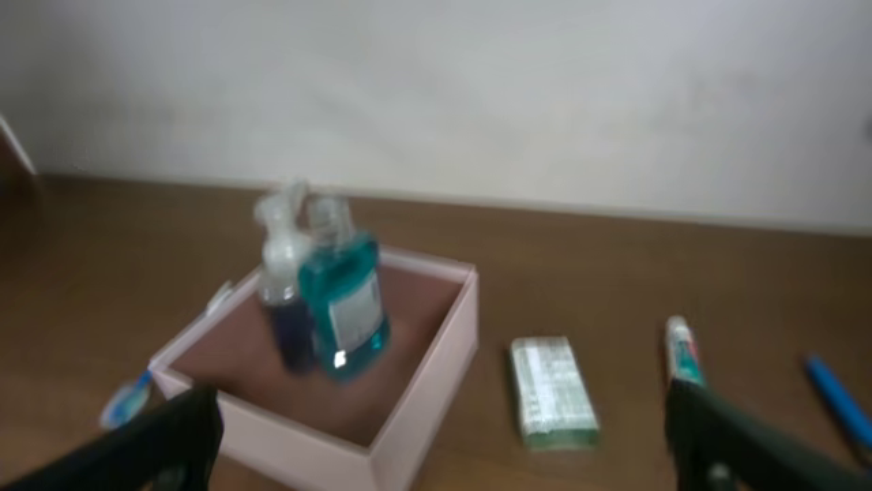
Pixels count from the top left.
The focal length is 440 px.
Distance from the fingertips to the bottle at pixel (x=341, y=291): 10.9 in.
